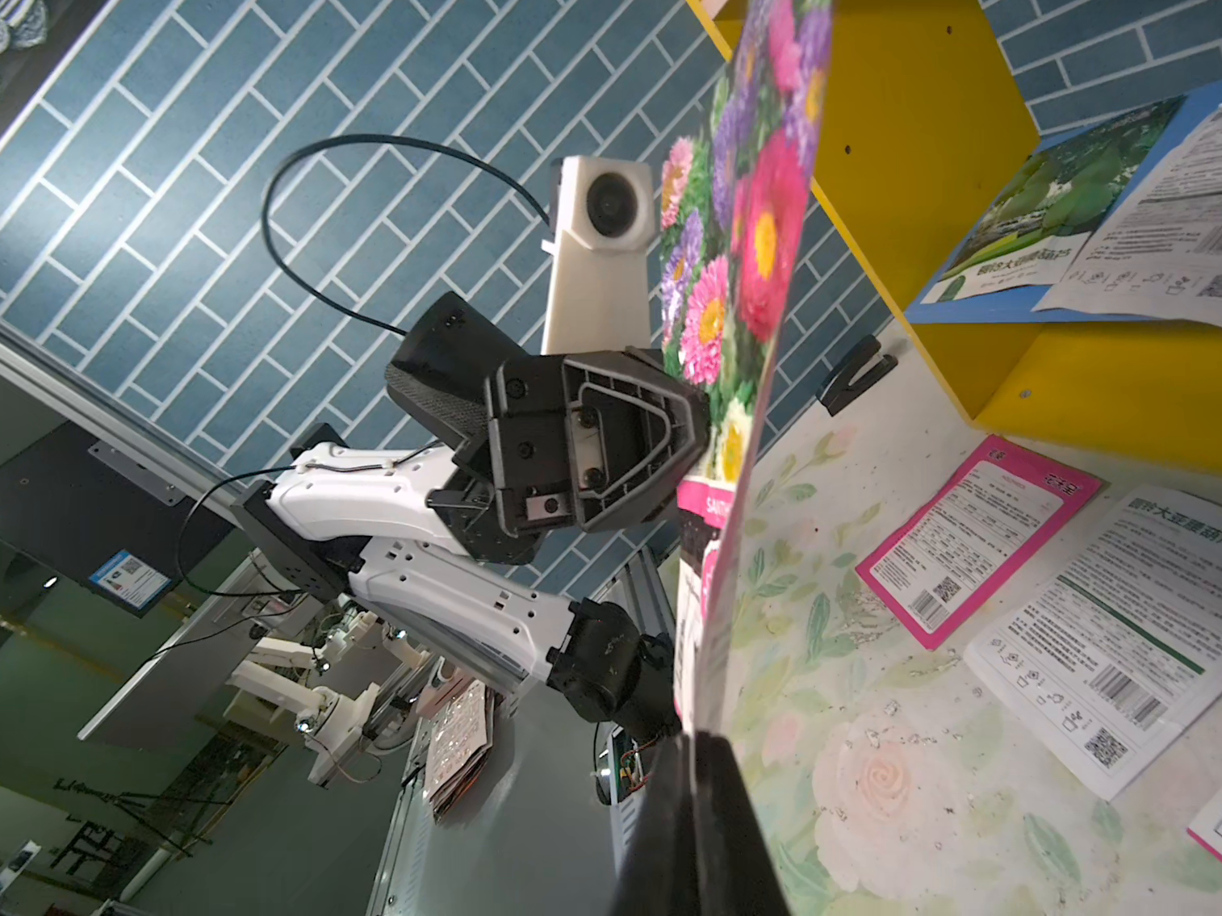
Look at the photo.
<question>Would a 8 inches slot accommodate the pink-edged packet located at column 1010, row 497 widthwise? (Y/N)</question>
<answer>Y</answer>
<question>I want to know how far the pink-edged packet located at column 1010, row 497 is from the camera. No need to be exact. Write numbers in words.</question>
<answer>eighteen inches</answer>
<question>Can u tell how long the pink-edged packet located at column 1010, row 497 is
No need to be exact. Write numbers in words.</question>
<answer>seven inches</answer>
